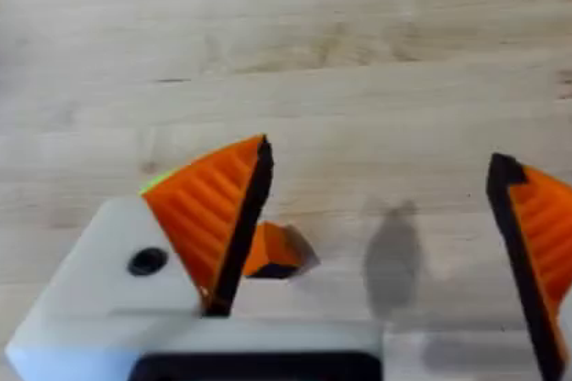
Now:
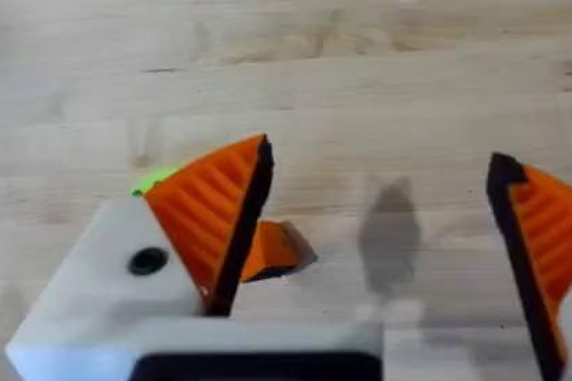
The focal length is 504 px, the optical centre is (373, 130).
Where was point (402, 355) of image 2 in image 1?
[402, 359]
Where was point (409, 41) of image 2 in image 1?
[409, 52]
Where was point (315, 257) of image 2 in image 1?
[317, 260]
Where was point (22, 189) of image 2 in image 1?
[32, 194]
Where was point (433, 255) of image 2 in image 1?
[434, 258]
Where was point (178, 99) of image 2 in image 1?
[186, 108]
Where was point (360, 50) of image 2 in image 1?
[363, 60]
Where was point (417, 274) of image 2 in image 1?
[417, 277]
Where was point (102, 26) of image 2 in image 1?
[115, 40]
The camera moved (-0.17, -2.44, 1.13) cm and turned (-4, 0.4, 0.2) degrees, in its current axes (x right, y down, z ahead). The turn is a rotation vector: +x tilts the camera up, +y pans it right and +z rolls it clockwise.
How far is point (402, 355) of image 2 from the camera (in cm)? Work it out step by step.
Match in image 1: (402, 359)
Lens distortion: small
Without the rotation = (402, 359) rotated by (4, -0.4, -0.2) degrees = (398, 318)
Shift in y = 318 - 355 = -37 px
Pixels from centre = 318 - 130 = 188 px
Depth = (focal length × move down - pixels from centre × move ahead) / shift = (504 × (-2.44) - 188 × 1.13) / (-37) = (-1229.76 - 212.44) / (-37) = -1442.2 / (-37) = 39.0 cm
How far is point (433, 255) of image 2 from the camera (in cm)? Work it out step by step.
Match in image 1: (434, 258)
Lens distortion: small
Without the rotation = (434, 258) rotated by (4, -0.4, -0.2) degrees = (430, 221)
Shift in y = 221 - 255 = -34 px
Pixels from centre = 221 - 130 = 91 px
Depth = (focal length × move down - pixels from centre × move ahead) / shift = (504 × (-2.44) - 91 × 1.13) / (-34) = (-1229.76 - 102.83) / (-34) = -1332.59 / (-34) = 39.2 cm
